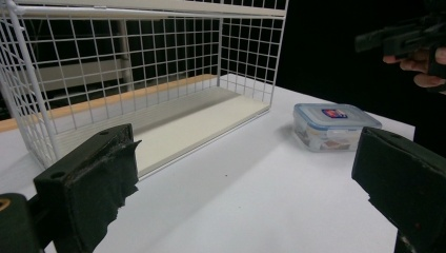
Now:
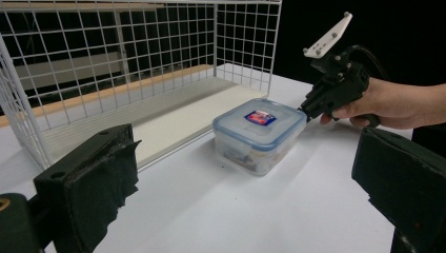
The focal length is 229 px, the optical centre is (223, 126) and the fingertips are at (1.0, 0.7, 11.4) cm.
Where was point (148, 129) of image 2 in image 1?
[153, 136]
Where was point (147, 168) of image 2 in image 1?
[152, 174]
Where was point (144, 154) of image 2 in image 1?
[149, 161]
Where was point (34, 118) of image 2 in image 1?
[48, 121]
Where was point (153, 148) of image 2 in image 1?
[158, 155]
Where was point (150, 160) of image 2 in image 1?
[155, 167]
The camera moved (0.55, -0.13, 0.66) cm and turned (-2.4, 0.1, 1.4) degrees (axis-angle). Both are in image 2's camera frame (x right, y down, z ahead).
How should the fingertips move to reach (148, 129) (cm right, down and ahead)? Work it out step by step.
Same point in image 1: (153, 136)
Lens distortion: small
Corrected for the turn = (153, 136) rotated by (2.4, -0.1, -1.4) degrees = (153, 128)
Disparity in x = 153 - 148 = 5 px, too small to triangulate
Estimated depth ≈ 34.8 cm
Right of the camera = (x - centre x) × depth / focal length = (148 - 223) × 34.8 / 229 = -11.4 cm
Down from the camera = (y - centre y) × depth / focal length = (129 - 126) × 34.8 / 229 = 0.5 cm
From the fingertips = (right, down, depth) - fingertips = (-11.4, 0.5, 34.8) - (1.0, 0.7, 11.4) = (-12.4, -0.2, 23.4) cm
If I closed now, would that point be between the fingertips? no
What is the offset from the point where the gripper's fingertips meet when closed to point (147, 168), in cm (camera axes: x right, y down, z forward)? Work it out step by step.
Same point in image 1: (152, 174)
Lens distortion: small
Corrected for the turn = (152, 174) rotated by (2.4, -0.1, -1.4) degrees = (153, 166)
Disparity in x = 153 - 147 = 6 px, too small to triangulate
Estimated depth ≈ 29.3 cm
Right of the camera = (x - centre x) × depth / focal length = (147 - 223) × 29.3 / 229 = -9.7 cm
Down from the camera = (y - centre y) × depth / focal length = (168 - 126) × 29.3 / 229 = 5.4 cm
From the fingertips = (right, down, depth) - fingertips = (-9.7, 5.4, 29.3) - (1.0, 0.7, 11.4) = (-10.7, 4.7, 17.9) cm
If I closed now, would that point be between the fingertips? no
